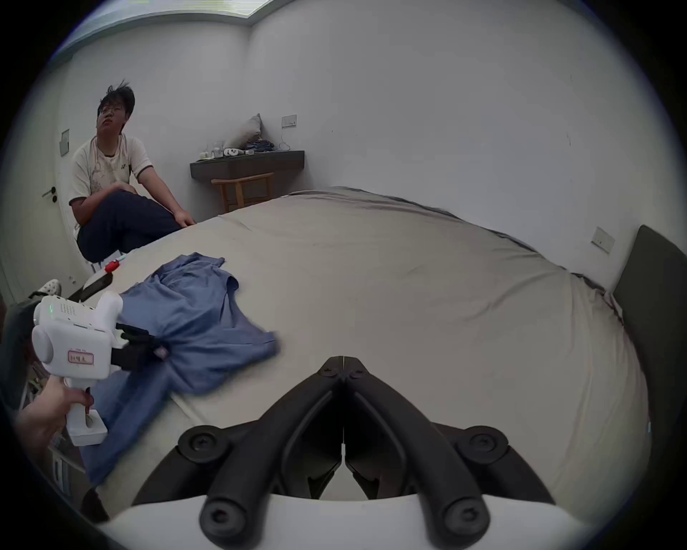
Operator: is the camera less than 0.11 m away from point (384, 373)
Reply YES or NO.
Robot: NO.
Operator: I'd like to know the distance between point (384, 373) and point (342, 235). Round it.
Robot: I'd say 0.45 m.
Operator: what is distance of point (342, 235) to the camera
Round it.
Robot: 0.63 m.
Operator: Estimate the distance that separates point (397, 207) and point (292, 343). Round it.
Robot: Roughly 0.86 m in a straight line.
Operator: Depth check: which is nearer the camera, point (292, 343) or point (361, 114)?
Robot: Point (292, 343) is nearer.
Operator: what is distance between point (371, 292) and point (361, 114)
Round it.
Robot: Around 1.15 m.
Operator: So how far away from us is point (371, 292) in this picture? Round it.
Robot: It's 0.41 m away.
